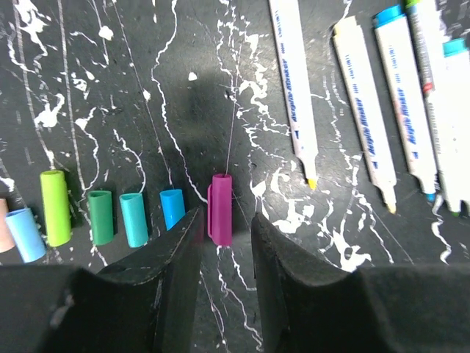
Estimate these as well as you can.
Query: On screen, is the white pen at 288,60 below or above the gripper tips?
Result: Above
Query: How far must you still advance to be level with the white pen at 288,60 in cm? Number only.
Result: 5.8
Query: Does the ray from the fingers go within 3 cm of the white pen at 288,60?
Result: No
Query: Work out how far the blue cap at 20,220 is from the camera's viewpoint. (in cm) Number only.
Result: 16.3
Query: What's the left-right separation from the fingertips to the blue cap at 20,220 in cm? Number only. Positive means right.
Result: -11.8
